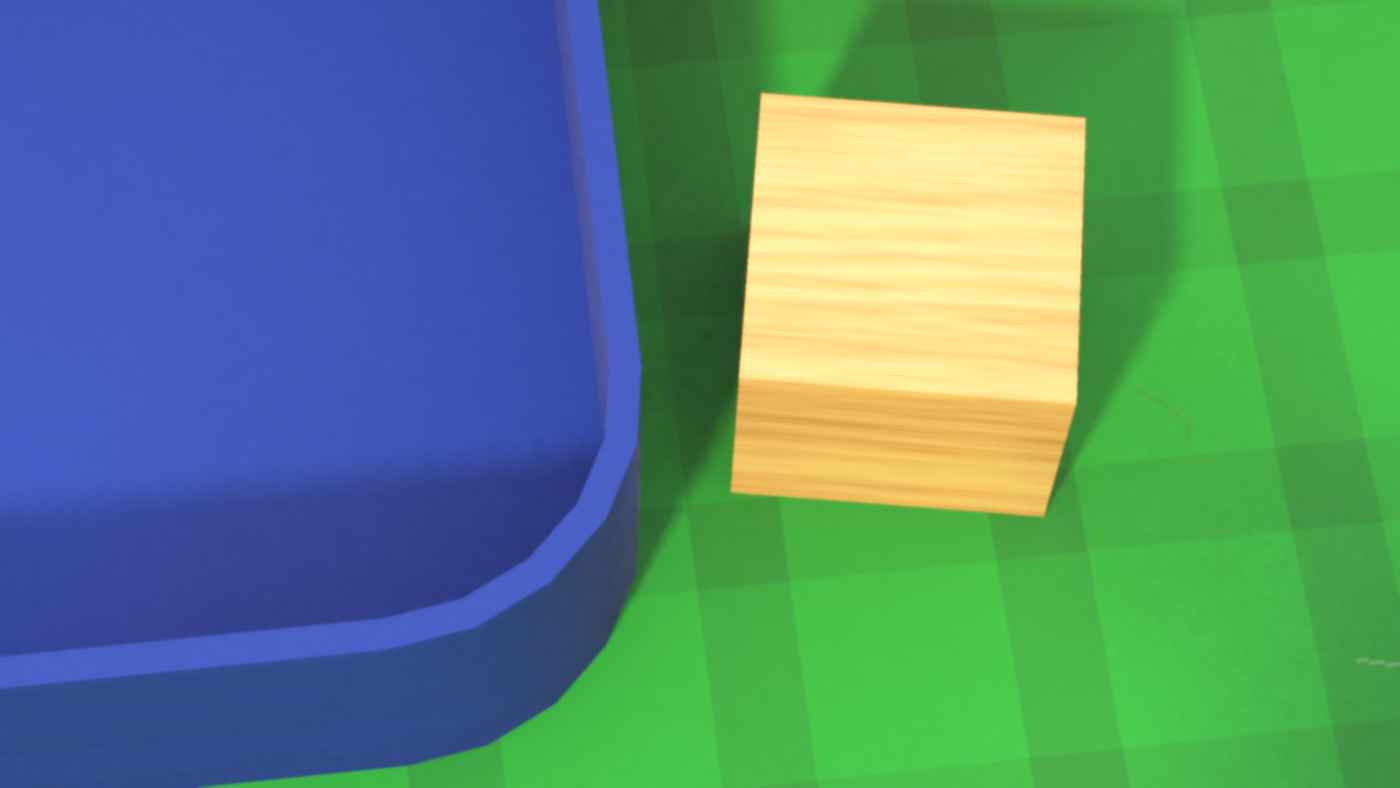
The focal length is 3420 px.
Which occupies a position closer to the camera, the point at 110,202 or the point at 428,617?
the point at 428,617

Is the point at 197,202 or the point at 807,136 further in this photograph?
the point at 197,202

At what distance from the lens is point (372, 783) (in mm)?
494

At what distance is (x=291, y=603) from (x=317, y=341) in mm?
43

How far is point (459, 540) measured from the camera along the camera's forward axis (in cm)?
50.7

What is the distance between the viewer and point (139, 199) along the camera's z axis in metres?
0.529

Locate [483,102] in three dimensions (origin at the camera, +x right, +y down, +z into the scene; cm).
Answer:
(-3.4, -4.6, 53.8)

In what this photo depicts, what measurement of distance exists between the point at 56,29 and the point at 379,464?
0.302ft

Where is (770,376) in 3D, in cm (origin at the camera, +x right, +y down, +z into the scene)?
(1.0, -0.2, 47.8)

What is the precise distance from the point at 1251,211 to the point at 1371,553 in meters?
0.059

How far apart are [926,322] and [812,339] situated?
0.016 meters

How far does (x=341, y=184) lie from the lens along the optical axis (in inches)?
20.91

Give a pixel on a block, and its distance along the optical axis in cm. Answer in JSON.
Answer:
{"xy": [910, 305], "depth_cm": 48.3}

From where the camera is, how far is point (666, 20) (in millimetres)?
548

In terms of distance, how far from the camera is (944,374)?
47.8cm

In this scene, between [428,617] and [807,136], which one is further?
[807,136]

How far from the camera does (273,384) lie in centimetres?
51.7

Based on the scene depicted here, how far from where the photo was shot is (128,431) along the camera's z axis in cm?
51.3
